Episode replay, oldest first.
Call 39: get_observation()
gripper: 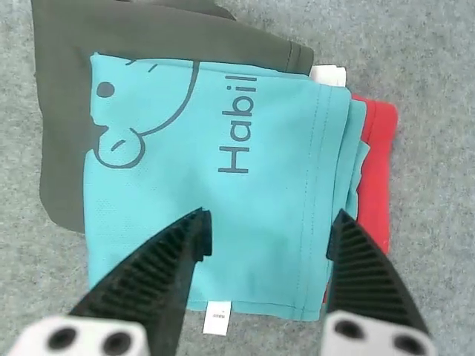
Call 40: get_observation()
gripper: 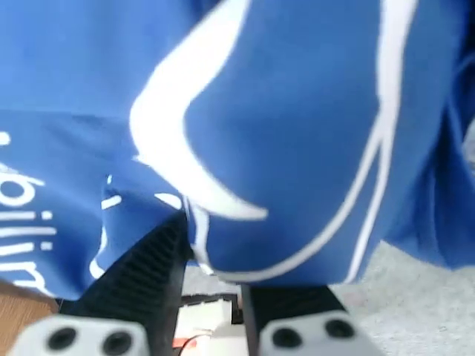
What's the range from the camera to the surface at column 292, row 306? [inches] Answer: 3.4 inches
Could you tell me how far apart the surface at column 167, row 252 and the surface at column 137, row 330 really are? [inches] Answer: 1.3 inches
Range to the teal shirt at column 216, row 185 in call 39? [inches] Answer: 8.0 inches
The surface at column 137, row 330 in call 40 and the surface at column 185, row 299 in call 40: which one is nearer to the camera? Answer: The surface at column 137, row 330 in call 40
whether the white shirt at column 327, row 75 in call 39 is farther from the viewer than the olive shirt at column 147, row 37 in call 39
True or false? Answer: True
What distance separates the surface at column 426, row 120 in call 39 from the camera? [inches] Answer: 11.1 inches
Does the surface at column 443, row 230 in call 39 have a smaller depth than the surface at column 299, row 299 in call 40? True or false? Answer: False
